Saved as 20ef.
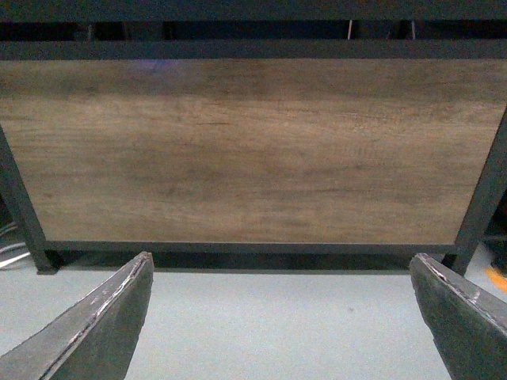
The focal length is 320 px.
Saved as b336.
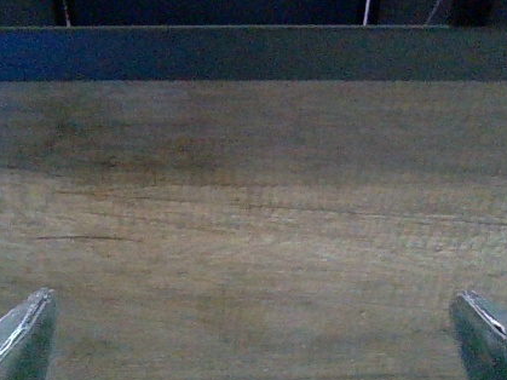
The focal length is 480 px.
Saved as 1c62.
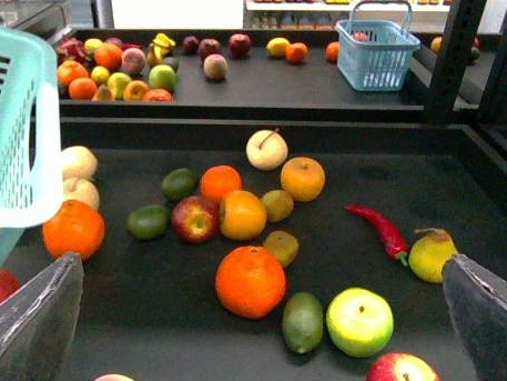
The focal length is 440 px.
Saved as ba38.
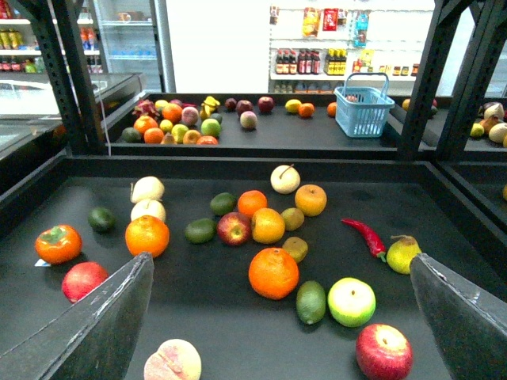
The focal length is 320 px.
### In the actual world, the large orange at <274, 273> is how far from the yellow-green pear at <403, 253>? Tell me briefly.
Somewhere around 28.0 cm.

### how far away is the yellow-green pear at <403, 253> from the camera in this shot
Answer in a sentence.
The camera is 64.7 cm from the yellow-green pear at <403, 253>.

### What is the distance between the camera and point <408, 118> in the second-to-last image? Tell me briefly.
Around 107.4 cm.

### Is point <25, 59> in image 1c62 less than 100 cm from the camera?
Yes.

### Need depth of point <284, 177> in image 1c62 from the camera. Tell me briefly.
Close to 85.8 cm.

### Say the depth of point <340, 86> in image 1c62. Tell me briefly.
Approximately 136.0 cm.

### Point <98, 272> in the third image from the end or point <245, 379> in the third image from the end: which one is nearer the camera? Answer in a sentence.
It looks like point <98, 272> in the third image from the end is nearer.

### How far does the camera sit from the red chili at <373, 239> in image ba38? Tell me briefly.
About 73.2 cm from the camera.

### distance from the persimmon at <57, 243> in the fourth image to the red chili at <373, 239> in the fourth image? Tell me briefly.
Just about 69.7 cm.

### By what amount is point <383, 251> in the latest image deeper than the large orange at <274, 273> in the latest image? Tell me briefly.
Looks like 10.9 cm.

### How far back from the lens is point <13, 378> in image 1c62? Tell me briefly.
Estimated at 7.2 cm.

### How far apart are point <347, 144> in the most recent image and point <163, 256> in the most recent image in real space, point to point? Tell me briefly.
Approximately 86.6 cm.

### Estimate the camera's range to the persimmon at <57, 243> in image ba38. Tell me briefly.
Roughly 66.4 cm from the viewpoint.

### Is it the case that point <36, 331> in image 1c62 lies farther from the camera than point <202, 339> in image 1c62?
No.

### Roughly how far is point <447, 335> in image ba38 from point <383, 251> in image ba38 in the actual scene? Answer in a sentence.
The distance is about 66.1 cm.

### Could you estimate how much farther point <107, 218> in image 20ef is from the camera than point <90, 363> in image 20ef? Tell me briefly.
62.6 cm, approximately.

